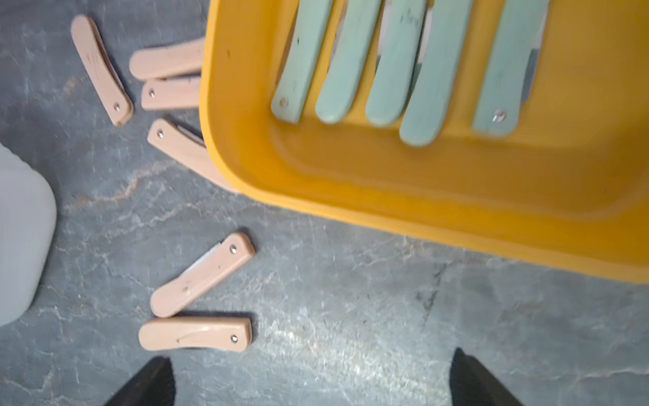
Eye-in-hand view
[request] Distance from camera to pixel column 584, row 130: does it exceed 0.4 metres? Write 1 for yes and 0 for no.
[reply] 0
[request] quick q: pixel column 383, row 120 under 0.098 metres from the cam? Write 1 for yes and 0 for no.
[reply] 0
[request] Can you tell how far pixel column 335, row 328 is from the camera? A rough figure will do. Tell me briefly.
[reply] Approximately 0.24 metres.
[request] What distance separates pixel column 214, row 244 from the camera? A rough figure will do. Tell me briefly.
[reply] Pixel column 214, row 244 sits about 0.26 metres away.
[request] Along the viewing direction, how far away is pixel column 144, row 35? A rough figure will do. Tell me briefly.
[reply] Looks like 0.27 metres.
[request] Along the viewing direction, how far away is pixel column 534, row 213? A rough figure will do. Tell me briefly.
[reply] It's roughly 0.20 metres from the lens.
